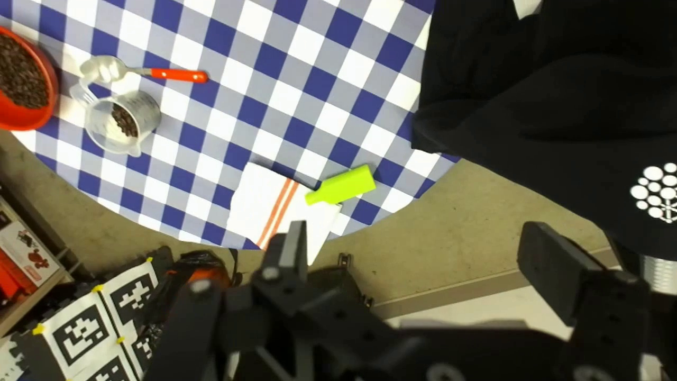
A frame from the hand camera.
Please state whether the red bowl at (19,118) is down or up from the green bottle in the image frame.
Answer: Up
To get to the cloth at (268,197) in this view, which way must the red bowl at (19,118) slide, left or right?
Answer: Right
I'm curious, is the green bottle narrower than 4 in?
Answer: Yes
When the green bottle is moved to the red bowl at (19,118), does it go right or left in the photo?
Answer: Left
